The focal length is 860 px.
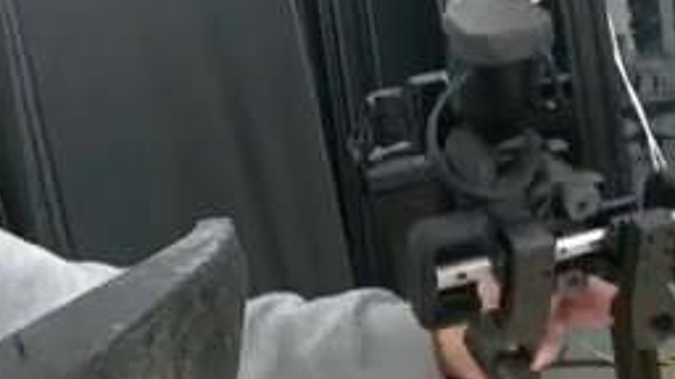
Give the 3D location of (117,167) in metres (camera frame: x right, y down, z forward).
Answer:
(-0.581, -0.067, 2.416)

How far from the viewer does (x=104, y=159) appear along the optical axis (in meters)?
2.394

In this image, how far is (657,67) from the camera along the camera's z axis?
340.4 cm

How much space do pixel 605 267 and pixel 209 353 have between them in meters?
0.357

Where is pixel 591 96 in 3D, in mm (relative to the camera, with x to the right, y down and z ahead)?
(241, -88, 779)

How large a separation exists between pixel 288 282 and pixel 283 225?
0.179 metres

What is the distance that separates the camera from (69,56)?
2.348m

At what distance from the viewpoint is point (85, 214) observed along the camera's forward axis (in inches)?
93.29

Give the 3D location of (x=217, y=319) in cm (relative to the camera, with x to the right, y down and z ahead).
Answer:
(-1.3, 1.4, 10.0)

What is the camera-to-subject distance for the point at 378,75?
291.0 centimetres

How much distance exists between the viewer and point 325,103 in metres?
2.867

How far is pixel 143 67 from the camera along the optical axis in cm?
245.7

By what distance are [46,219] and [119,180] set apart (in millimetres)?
207

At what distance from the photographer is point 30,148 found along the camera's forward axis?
2.318 metres

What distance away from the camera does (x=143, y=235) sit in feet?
8.059
